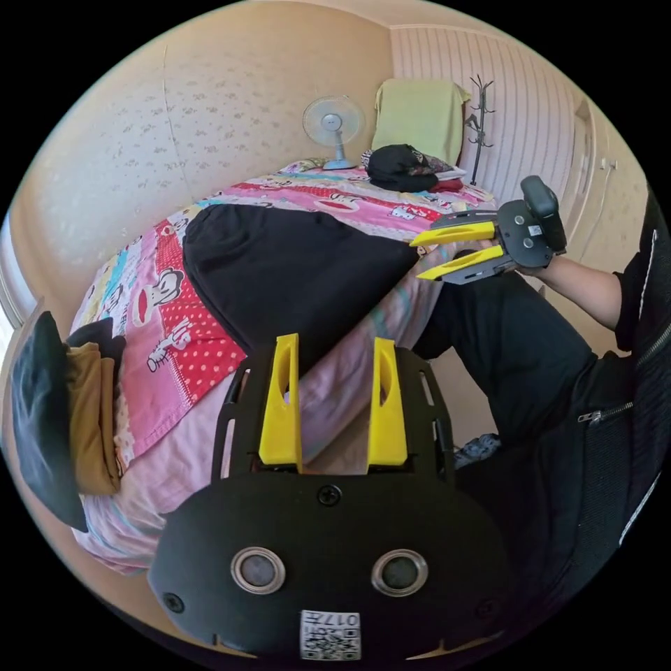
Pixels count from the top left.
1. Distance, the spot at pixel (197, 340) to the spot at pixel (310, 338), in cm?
21.5
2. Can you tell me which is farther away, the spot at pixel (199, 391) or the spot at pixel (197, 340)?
spot at pixel (197, 340)
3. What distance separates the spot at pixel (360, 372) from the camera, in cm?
33.1
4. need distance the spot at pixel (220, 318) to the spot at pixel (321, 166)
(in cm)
175.2
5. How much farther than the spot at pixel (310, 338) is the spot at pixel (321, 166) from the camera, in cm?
98.3
